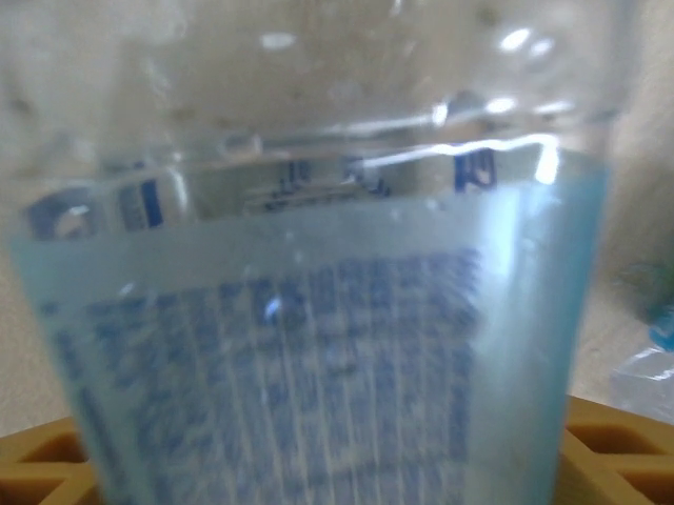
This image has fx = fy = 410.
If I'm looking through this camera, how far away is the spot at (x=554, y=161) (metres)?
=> Depth: 0.084 metres.
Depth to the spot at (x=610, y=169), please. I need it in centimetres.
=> 8.6 centimetres from the camera.
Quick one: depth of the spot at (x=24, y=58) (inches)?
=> Roughly 2.7 inches.
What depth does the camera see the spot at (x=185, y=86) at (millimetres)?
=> Depth: 75 millimetres.
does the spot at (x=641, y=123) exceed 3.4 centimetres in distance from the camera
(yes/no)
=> yes
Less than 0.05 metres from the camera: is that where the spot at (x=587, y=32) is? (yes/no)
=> no
